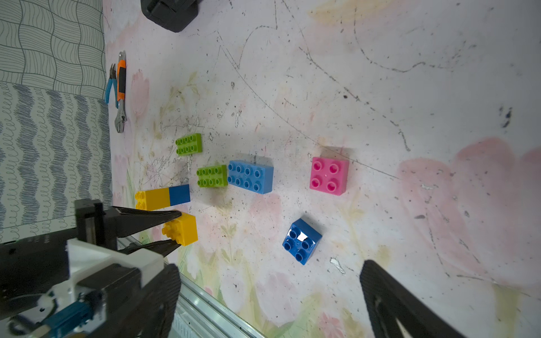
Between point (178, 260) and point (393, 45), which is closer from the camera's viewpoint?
point (393, 45)

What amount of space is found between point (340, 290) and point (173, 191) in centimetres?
29.7

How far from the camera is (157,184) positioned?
0.444 metres

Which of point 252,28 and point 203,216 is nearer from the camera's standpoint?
point 252,28

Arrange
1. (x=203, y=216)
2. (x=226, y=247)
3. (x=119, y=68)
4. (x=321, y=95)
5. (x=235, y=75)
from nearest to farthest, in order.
(x=321, y=95)
(x=235, y=75)
(x=226, y=247)
(x=203, y=216)
(x=119, y=68)

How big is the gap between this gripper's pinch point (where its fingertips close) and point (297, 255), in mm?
126

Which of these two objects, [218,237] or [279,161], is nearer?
[279,161]

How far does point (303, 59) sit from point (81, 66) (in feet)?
2.474

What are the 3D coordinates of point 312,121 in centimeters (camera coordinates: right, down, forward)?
(5.0, -4.6, 21.3)

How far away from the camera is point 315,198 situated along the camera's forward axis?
21.6 centimetres

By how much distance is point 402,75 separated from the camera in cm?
16.3

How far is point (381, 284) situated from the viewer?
7.9 centimetres

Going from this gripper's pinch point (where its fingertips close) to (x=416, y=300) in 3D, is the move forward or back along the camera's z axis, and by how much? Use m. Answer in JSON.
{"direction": "back", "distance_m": 0.026}

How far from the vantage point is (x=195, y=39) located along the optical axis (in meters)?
0.328

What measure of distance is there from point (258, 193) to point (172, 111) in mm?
258

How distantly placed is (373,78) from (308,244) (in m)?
0.164

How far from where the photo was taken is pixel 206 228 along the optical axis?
34.1 cm

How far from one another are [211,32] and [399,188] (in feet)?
1.087

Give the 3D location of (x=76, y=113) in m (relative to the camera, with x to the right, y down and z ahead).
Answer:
(-0.601, -0.151, 0.591)

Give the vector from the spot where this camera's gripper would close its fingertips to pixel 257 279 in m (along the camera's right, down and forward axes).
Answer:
(-0.015, 0.104, 0.179)

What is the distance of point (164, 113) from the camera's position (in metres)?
0.406

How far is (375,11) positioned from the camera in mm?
172

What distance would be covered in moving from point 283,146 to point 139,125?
0.433 metres

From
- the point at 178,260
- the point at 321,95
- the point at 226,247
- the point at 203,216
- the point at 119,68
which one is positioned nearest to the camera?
the point at 321,95

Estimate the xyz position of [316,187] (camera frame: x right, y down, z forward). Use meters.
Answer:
(0.049, 0.021, 0.189)

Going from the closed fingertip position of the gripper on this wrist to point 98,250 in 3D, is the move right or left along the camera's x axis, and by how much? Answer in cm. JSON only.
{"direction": "left", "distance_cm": 13.9}

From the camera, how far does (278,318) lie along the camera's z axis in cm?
25.6
